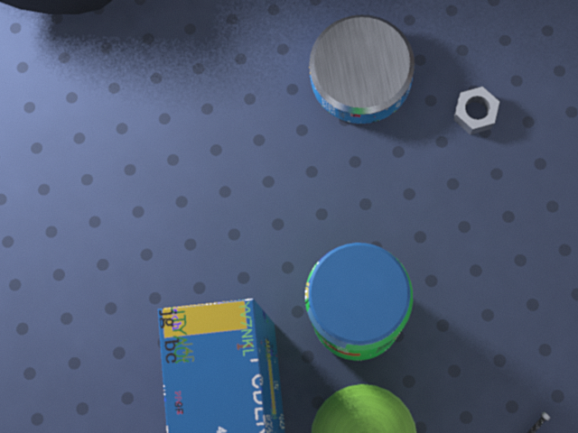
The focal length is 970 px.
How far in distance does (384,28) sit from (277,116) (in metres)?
0.114

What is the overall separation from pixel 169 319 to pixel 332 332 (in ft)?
0.342

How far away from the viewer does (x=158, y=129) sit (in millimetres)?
816

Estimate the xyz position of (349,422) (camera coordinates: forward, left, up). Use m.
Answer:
(0.690, -0.043, -0.147)

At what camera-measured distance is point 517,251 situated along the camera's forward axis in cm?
77.7

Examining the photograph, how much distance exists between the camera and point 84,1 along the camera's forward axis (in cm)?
78.5

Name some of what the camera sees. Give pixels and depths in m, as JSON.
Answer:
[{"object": "jar", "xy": [358, 300], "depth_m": 0.624}, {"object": "nut", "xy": [480, 98], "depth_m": 0.793}, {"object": "can", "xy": [361, 69], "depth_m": 0.779}]

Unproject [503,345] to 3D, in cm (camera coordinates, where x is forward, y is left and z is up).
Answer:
(76.4, -17.0, -10.2)

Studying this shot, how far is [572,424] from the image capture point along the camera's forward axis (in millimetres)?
748

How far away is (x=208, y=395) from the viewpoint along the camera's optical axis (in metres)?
0.596

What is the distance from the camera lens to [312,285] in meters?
0.628

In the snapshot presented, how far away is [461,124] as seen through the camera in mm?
793

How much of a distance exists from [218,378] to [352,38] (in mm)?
322

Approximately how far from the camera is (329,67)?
78.1cm

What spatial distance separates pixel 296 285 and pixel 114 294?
0.148 metres

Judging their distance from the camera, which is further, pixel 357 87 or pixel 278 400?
pixel 357 87
